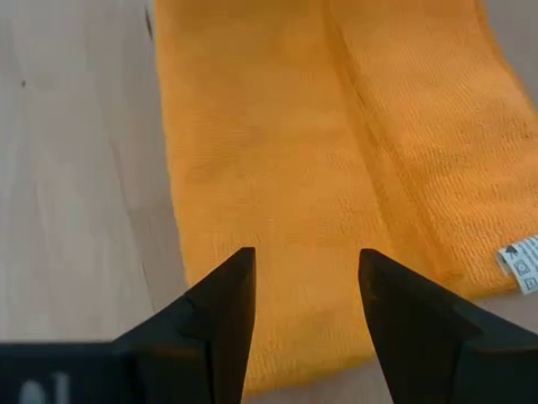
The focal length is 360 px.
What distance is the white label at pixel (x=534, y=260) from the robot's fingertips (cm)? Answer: 11.7
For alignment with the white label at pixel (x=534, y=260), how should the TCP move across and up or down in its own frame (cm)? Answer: right: 10.4, down: 2.6
